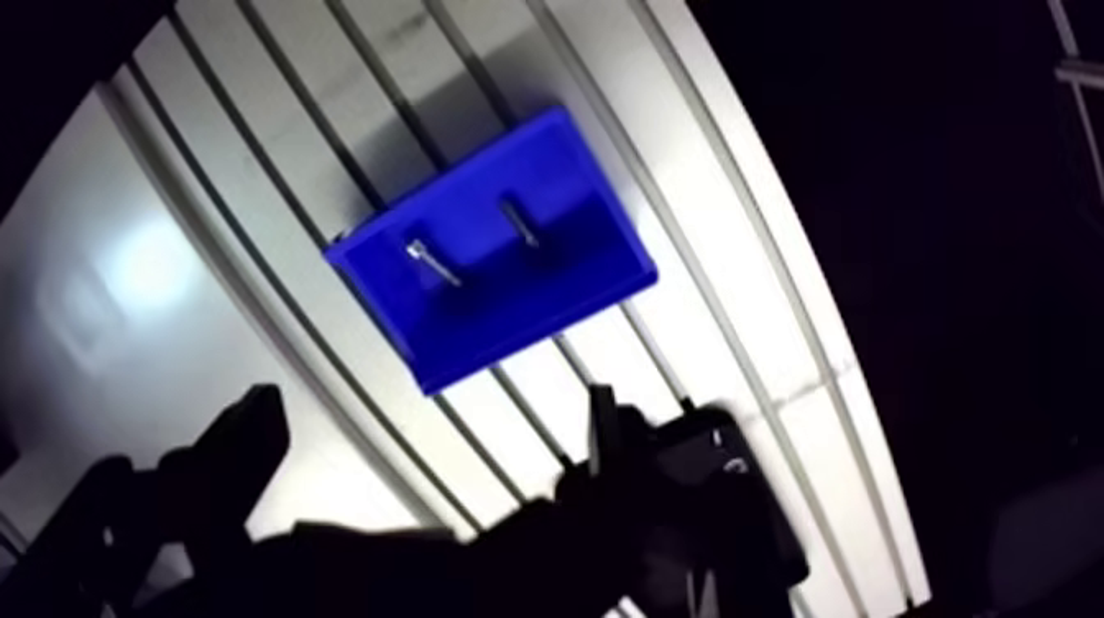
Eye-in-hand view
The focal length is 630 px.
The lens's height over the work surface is 37.5 cm.
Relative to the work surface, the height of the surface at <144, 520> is 29.0 cm.
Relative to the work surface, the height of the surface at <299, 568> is 31.3 cm.
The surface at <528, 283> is 1.8 cm above the work surface.
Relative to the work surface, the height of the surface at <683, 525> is 28.3 cm.
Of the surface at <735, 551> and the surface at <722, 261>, the surface at <722, 261> is lower.
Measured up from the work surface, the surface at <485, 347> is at 6.5 cm.
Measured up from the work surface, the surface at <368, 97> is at 0.0 cm.
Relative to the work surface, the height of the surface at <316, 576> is 31.4 cm.
